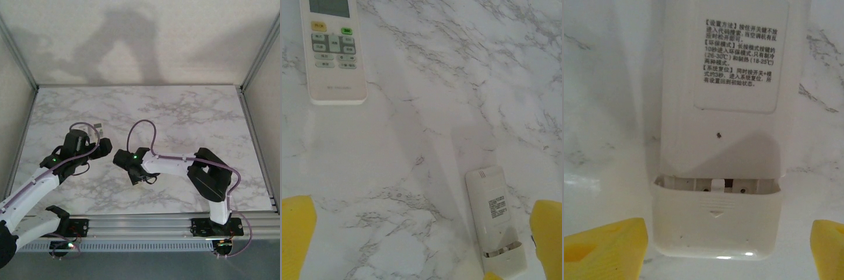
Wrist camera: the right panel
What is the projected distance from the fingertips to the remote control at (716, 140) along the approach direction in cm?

1.2 centimetres

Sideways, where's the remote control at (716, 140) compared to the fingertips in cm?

0.5 centimetres left

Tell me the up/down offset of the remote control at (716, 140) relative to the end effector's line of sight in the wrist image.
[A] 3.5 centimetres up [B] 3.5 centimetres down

[A] 3.5 centimetres up

